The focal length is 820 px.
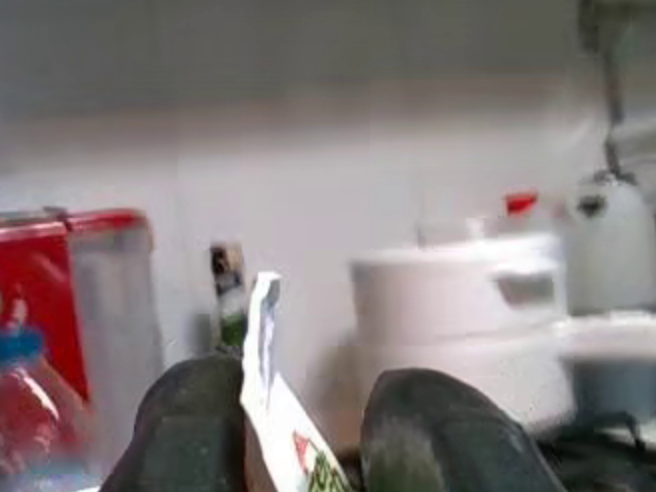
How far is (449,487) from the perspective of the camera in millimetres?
67

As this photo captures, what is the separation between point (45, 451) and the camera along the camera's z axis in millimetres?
328

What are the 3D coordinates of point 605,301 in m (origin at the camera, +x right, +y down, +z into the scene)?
(0.268, 0.055, 0.815)

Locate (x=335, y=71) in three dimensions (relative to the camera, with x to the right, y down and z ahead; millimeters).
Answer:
(5, -185, 887)

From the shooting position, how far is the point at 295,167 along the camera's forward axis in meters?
0.864

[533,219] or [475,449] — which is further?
[533,219]

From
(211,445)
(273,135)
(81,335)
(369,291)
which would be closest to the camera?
(211,445)

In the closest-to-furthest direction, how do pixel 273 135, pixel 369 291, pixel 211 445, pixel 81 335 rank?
pixel 211 445
pixel 81 335
pixel 369 291
pixel 273 135

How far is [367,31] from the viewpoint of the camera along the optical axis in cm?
90.6

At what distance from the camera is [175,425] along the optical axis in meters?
0.073

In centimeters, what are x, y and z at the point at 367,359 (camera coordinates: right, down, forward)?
(3.4, 10.1, 71.9)

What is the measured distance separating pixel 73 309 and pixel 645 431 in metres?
0.579

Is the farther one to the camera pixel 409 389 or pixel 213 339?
pixel 213 339

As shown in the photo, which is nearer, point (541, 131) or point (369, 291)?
point (369, 291)

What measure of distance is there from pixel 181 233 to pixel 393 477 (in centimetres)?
74.8

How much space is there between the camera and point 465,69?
96.0 cm

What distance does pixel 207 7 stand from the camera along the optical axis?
83.9 centimetres

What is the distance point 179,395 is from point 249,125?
2.567 ft

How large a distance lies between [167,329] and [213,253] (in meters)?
0.105

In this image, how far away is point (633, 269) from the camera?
817 mm

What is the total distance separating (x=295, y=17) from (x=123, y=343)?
455 mm

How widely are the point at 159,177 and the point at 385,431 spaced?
0.749 meters

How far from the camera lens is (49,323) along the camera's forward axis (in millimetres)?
514
